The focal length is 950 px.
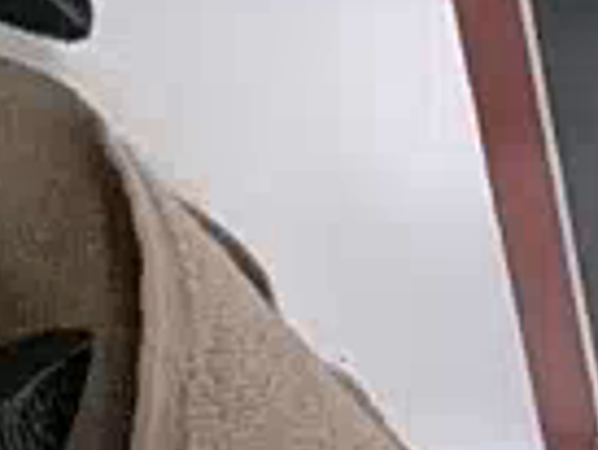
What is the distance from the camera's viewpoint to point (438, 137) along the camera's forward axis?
437 mm

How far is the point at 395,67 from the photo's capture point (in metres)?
0.405

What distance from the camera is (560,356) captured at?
3231mm

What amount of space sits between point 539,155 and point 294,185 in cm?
289.5

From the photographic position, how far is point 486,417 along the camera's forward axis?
1.566ft

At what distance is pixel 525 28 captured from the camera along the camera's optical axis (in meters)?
3.032

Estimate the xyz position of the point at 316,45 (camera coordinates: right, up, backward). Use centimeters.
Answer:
(0.8, 6.8, -36.0)

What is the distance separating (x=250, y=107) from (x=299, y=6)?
0.048 metres

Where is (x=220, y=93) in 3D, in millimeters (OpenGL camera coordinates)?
(-25, 44, -319)

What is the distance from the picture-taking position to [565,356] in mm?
3295

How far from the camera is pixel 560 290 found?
3256 millimetres

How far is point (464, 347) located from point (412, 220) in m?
0.078

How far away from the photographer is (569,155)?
340.6cm

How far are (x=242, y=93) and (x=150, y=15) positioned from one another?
1.74 inches

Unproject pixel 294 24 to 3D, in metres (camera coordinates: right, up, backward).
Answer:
(-0.001, 0.074, -0.348)

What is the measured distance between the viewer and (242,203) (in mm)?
328
